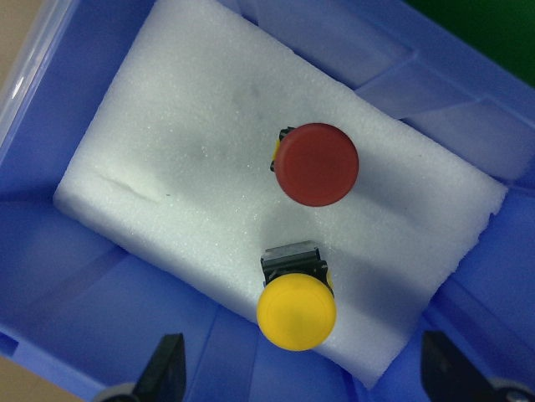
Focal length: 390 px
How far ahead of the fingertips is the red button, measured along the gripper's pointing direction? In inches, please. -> 0.9 in.
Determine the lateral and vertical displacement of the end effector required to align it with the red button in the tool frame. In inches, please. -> The offset is 0.3 in to the right and 2.9 in up.
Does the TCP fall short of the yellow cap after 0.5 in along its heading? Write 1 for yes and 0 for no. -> 1
